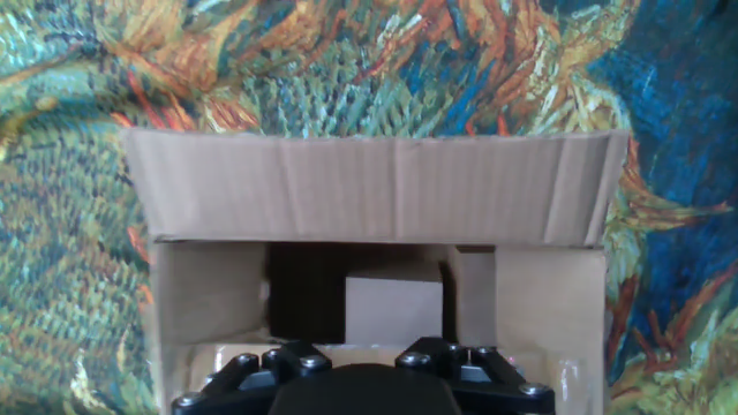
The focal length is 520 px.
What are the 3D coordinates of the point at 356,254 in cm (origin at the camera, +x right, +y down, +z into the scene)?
(-0.7, 5.2, 32.7)

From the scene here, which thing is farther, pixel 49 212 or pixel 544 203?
pixel 49 212

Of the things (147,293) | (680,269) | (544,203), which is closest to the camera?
(544,203)

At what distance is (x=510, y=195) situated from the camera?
0.21 metres

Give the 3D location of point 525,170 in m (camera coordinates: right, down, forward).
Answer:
(0.063, -0.002, 0.201)

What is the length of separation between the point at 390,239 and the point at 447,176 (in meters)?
0.04

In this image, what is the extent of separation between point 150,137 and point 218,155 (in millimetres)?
30

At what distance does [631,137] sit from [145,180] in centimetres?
30.4

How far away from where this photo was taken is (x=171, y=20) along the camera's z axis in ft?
1.19

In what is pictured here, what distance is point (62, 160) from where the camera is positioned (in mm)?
379

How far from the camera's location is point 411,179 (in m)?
0.20

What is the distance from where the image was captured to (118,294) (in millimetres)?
377

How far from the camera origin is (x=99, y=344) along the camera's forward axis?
378mm

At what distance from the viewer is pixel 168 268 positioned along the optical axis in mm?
230

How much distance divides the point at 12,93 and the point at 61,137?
4.2 cm

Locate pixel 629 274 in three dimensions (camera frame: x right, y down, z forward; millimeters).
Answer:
(182, 71, 345)

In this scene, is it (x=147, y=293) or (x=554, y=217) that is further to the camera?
(x=147, y=293)

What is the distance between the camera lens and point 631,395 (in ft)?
1.13

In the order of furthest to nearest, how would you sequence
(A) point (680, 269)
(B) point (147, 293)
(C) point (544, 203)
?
(B) point (147, 293), (A) point (680, 269), (C) point (544, 203)

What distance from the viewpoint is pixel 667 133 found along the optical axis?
0.34 metres

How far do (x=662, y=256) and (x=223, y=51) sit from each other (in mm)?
335

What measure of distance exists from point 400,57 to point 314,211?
0.18 meters
